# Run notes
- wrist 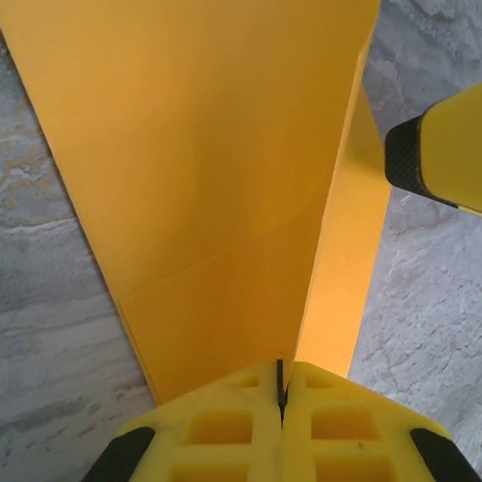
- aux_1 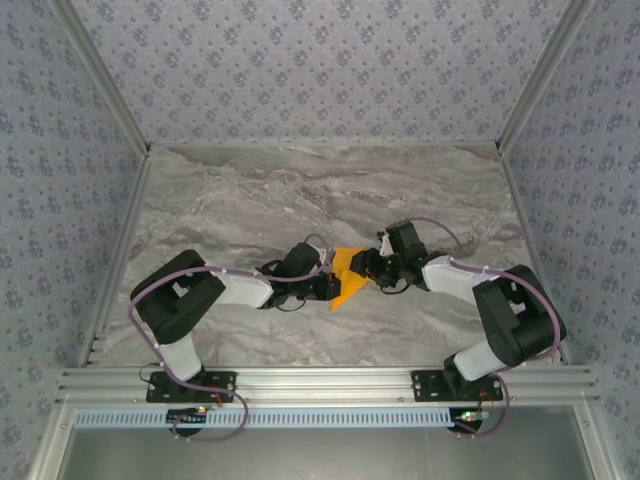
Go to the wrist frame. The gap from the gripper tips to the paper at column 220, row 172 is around 5.3 centimetres.
